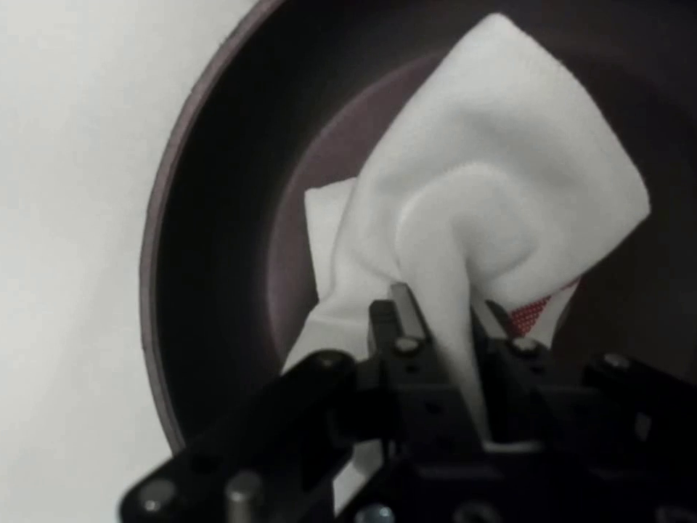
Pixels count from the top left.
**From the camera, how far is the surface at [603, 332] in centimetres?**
Approx. 25 centimeters.

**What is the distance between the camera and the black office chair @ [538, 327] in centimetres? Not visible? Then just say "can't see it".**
can't see it

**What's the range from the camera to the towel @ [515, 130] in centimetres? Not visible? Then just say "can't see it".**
Approx. 16 centimeters.

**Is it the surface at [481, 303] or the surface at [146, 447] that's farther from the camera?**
The surface at [146, 447].

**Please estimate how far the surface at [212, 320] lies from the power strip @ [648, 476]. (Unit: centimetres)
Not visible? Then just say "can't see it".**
can't see it

